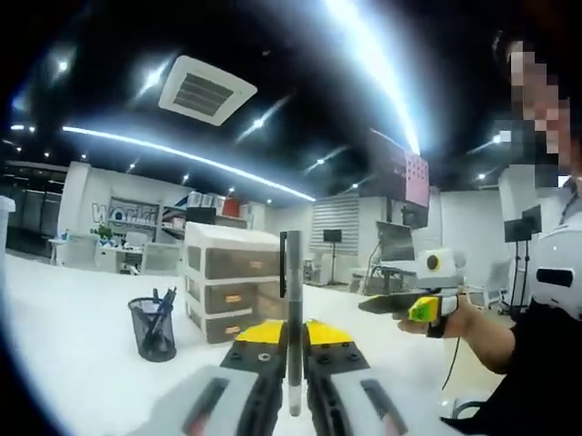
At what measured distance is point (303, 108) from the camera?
2.224m

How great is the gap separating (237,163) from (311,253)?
3202 mm

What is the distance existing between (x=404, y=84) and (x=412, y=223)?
5.398 ft

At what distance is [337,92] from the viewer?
185.7 cm

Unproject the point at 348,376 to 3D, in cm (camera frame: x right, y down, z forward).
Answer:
(1.8, 5.0, 5.0)

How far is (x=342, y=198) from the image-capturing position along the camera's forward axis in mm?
5487

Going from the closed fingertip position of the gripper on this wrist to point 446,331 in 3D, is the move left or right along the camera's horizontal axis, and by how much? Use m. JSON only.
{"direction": "right", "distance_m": 0.247}

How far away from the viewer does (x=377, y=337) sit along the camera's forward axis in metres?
0.395

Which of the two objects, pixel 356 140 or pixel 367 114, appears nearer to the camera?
pixel 367 114

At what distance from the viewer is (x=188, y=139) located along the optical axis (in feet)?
9.175

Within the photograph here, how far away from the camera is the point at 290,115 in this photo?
94.10 inches

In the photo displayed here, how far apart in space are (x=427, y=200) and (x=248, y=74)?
7.165 feet

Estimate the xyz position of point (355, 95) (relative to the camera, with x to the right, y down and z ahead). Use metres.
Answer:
(0.747, -1.682, 1.875)

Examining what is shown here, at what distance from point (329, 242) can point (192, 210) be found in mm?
3736

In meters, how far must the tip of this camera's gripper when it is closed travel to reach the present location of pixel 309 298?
0.727

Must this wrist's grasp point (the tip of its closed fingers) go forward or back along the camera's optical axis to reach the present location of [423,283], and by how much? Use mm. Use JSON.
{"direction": "forward", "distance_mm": 122}

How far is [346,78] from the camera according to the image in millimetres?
1609

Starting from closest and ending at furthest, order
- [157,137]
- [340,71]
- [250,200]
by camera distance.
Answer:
[340,71] < [157,137] < [250,200]

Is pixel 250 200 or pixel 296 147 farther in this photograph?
pixel 250 200

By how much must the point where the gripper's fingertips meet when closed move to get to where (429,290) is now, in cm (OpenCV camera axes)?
(21.2, 4.2, 11.1)

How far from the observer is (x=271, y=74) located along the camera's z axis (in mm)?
1623

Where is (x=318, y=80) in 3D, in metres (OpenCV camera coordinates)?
(0.271, -1.726, 1.694)

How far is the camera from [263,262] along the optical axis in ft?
1.368

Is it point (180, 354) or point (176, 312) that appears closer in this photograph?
point (180, 354)

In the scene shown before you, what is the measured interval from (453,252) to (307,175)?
4403 millimetres

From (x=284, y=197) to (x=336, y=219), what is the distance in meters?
1.791

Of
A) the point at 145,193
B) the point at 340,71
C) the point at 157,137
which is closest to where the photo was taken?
the point at 340,71
